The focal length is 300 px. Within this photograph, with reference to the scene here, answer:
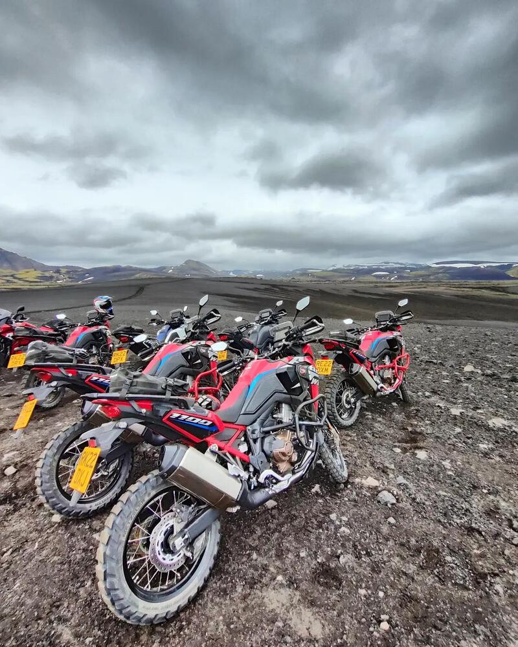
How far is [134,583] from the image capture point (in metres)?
2.04

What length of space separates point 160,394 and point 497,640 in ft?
9.59

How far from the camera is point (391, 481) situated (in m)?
3.52

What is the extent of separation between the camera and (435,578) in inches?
94.7

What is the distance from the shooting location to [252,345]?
6473mm

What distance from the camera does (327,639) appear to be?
202 centimetres

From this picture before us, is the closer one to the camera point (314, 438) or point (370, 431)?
point (314, 438)

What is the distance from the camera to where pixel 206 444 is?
8.95 ft

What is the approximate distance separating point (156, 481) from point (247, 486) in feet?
2.61

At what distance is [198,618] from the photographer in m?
2.14

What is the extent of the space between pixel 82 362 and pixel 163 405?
2.79m

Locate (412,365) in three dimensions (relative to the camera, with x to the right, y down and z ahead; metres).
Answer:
(4.03, 1.10, 7.82)

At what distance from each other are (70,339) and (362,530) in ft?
24.2

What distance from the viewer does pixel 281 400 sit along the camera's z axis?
131 inches

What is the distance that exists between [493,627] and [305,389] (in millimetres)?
2286

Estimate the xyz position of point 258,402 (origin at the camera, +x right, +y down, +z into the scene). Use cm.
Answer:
(-1, 83, 311)

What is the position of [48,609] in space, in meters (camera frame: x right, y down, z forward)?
(-1.55, 2.10, 2.19)

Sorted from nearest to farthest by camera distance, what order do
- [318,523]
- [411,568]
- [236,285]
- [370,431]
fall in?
1. [411,568]
2. [318,523]
3. [370,431]
4. [236,285]

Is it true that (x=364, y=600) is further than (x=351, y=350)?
No

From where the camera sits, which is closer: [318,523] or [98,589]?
[98,589]

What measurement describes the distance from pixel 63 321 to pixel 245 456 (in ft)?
25.8

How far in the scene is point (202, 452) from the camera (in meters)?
2.83

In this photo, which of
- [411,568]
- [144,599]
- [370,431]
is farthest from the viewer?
[370,431]
